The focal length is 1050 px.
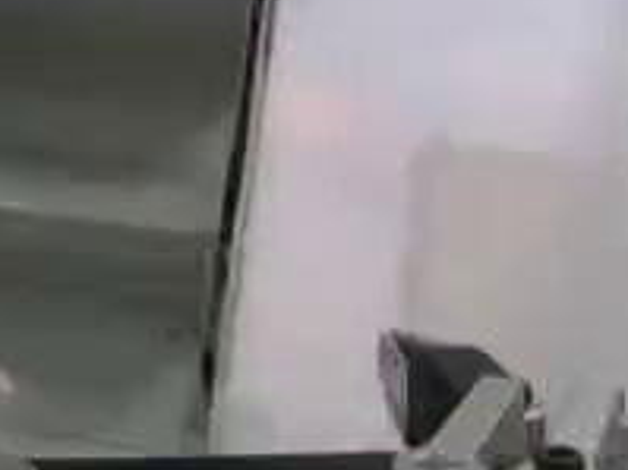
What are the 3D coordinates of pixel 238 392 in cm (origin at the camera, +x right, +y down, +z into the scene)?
(-12.2, 24.0, 163.1)

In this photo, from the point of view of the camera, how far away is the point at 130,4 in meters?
1.453

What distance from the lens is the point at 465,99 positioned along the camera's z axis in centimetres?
181.0

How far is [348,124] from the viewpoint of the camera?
177.7 centimetres

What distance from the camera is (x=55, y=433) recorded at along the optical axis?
1433 millimetres

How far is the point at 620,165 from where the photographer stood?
181.3cm

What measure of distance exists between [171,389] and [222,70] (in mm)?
490

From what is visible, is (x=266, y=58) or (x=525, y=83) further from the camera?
(x=525, y=83)

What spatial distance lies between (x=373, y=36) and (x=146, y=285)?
63.5cm

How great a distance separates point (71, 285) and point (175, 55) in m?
0.390

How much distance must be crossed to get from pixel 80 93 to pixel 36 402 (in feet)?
1.548

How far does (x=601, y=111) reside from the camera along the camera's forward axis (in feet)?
6.010

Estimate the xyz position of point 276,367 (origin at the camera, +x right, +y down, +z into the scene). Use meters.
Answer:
(-0.065, 0.203, 1.658)

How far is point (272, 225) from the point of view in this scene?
1.714 m

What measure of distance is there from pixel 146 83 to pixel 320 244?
0.385 metres

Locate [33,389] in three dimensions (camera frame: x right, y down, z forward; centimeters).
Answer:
(-39.4, 21.6, 144.2)

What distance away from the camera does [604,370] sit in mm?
1737

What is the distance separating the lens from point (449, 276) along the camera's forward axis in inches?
68.33

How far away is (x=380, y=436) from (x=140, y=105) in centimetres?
62.1
